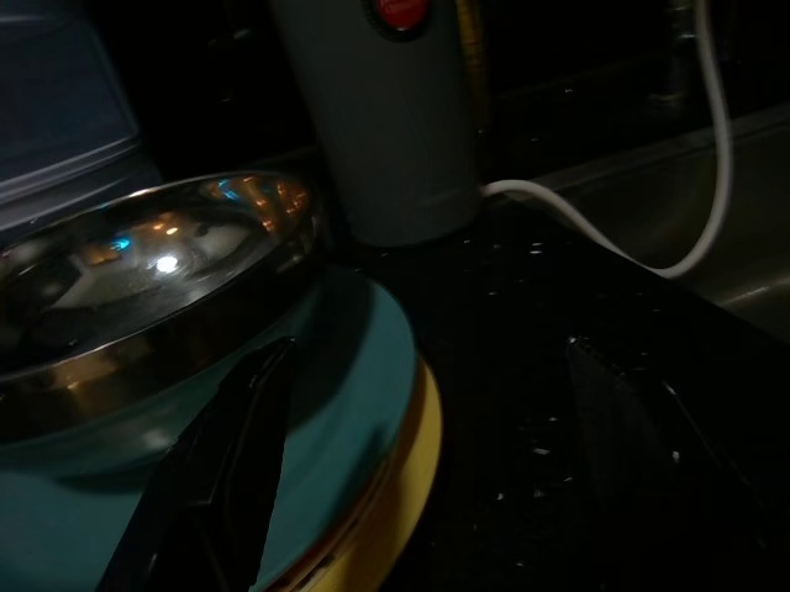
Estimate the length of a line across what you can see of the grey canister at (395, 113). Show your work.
Actual size ≈ 10.7 cm
Edge pixels: (316, 126), (466, 103)
Apparent size = √((466 - 316)² + (126 - 103)²) = 152 px
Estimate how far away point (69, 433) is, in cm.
14.6
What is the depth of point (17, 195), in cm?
29.5
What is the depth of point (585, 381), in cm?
9.9
